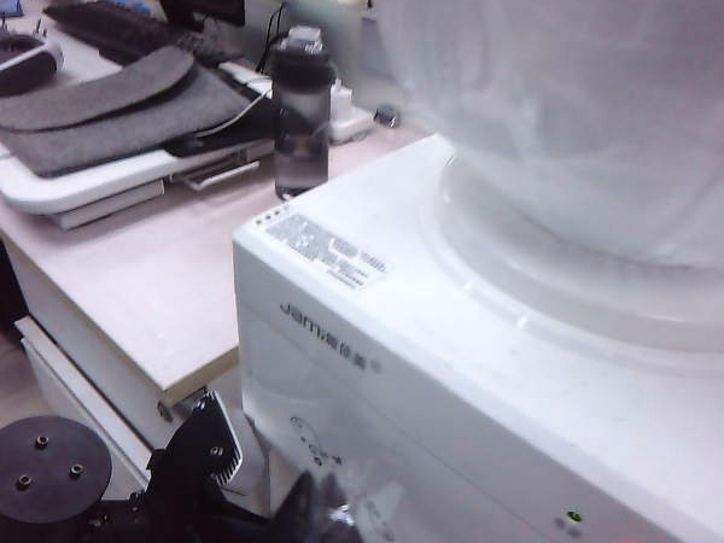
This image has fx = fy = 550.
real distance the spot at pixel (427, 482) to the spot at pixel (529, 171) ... 14.4 centimeters
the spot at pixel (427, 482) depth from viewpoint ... 25.1 centimeters
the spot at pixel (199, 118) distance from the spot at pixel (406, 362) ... 58.6 centimeters
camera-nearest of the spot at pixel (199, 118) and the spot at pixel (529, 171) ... the spot at pixel (529, 171)
